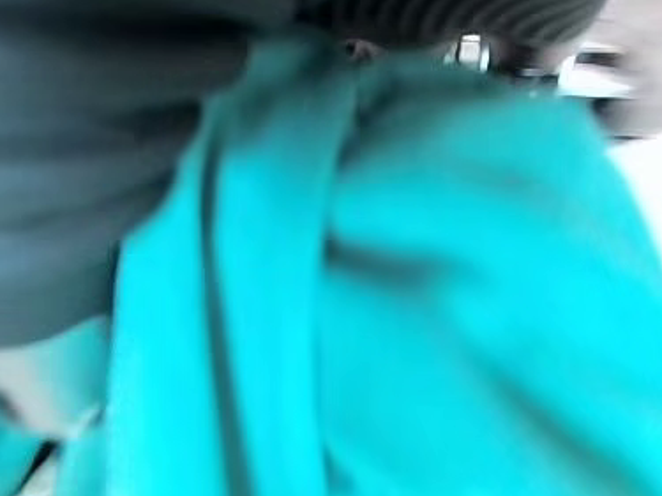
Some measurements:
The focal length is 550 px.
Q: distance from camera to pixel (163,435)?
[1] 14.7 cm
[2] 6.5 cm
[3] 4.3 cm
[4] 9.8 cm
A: [4] 9.8 cm
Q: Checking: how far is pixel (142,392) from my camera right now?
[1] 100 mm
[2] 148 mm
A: [1] 100 mm
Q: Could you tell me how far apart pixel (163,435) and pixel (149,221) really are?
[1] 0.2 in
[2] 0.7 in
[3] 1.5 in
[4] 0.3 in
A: [3] 1.5 in
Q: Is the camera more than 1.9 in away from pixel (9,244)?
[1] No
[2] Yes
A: [2] Yes
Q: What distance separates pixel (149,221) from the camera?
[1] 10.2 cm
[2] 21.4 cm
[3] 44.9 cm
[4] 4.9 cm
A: [1] 10.2 cm
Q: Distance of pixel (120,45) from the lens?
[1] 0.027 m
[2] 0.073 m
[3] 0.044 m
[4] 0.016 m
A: [2] 0.073 m
